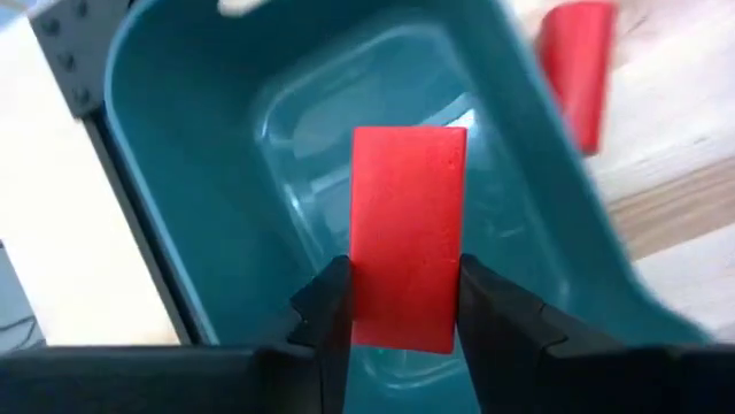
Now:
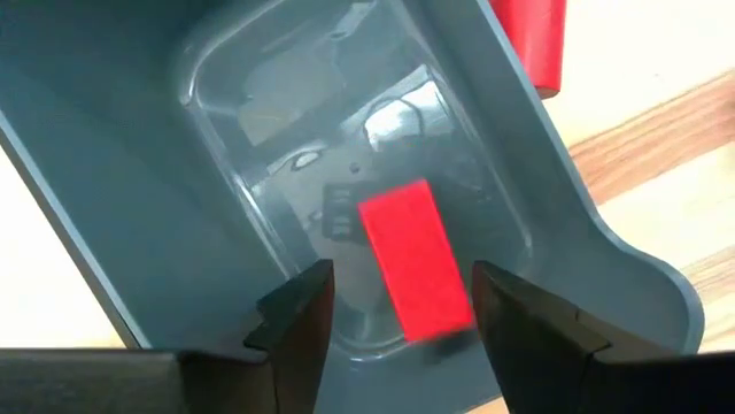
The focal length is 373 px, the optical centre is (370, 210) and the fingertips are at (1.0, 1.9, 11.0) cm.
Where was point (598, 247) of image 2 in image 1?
[626, 299]
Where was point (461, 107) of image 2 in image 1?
[497, 135]
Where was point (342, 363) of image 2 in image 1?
[380, 390]
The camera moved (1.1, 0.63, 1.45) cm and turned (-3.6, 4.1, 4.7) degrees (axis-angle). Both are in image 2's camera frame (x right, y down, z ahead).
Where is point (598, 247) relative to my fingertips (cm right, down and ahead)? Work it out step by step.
Match in image 1: (626, 299)
Lens distortion: small
Without the rotation = (626, 299) rotated by (3.6, -4.1, -4.7) degrees = (591, 252)
Shift in x = 591 - 598 = -7 px, too small to triangulate
Estimated depth: about 13.1 cm
Right of the camera = (x - centre x) * depth / focal length = (598 - 370) * 13.1 / 373 = 8.0 cm
Down from the camera = (y - centre y) * depth / focal length = (247 - 210) * 13.1 / 373 = 1.3 cm
Offset = (right, down, depth) - fingertips = (8.0, 1.3, 13.1) - (1.0, 1.9, 11.0) = (7.0, -0.6, 2.1) cm
Is that point where the fingertips would close? no
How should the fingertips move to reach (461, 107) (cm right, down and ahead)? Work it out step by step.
Match in image 1: (497, 135)
Lens distortion: small
Without the rotation = (497, 135) rotated by (3.6, -4.1, -4.7) degrees = (462, 103)
Shift in y = 103 - 107 = -4 px, too small to triangulate
Estimated depth: about 17.3 cm
Right of the camera = (x - centre x) * depth / focal length = (461 - 370) * 17.3 / 373 = 4.2 cm
Down from the camera = (y - centre y) * depth / focal length = (107 - 210) * 17.3 / 373 = -4.8 cm
Offset = (right, down, depth) - fingertips = (4.2, -4.8, 17.3) - (1.0, 1.9, 11.0) = (3.2, -6.7, 6.3) cm
Is that point where the fingertips would close? no
